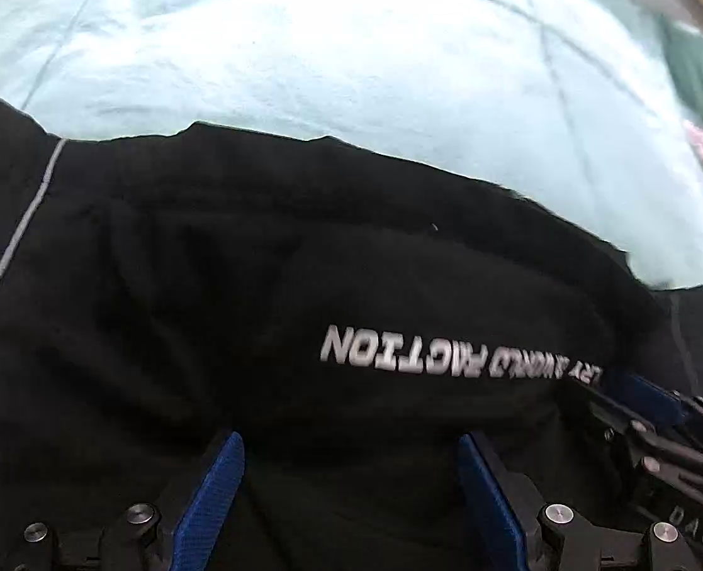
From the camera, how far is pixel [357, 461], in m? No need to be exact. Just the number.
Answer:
0.12
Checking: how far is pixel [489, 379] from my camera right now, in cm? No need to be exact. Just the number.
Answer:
14
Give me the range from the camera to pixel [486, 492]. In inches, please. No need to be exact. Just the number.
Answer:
3
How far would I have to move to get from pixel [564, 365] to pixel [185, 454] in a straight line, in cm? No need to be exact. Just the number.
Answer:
16
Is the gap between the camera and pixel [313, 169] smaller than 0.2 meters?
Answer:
Yes.
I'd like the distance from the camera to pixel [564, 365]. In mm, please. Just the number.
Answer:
160
